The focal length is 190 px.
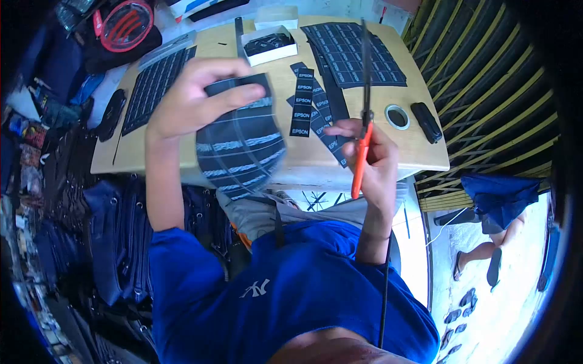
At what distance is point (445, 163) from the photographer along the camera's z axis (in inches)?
12.65

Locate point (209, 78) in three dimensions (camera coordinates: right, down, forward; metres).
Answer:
(-0.065, -0.096, 0.142)

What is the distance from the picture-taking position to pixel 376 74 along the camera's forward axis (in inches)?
14.82

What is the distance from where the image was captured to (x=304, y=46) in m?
0.417

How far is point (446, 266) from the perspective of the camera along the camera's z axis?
0.853 meters

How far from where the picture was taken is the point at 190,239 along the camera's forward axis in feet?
0.989

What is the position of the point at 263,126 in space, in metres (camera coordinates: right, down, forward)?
(-0.016, -0.053, 0.166)

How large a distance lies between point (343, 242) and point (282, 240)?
0.553ft

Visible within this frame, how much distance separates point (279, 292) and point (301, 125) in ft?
1.025

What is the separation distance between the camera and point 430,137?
321 mm

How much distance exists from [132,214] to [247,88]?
2.032 ft

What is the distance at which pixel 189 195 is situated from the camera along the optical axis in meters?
0.803

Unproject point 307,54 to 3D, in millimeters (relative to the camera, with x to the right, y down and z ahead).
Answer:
(72, -350, 411)

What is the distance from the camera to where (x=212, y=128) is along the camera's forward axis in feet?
0.583

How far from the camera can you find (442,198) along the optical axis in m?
0.720
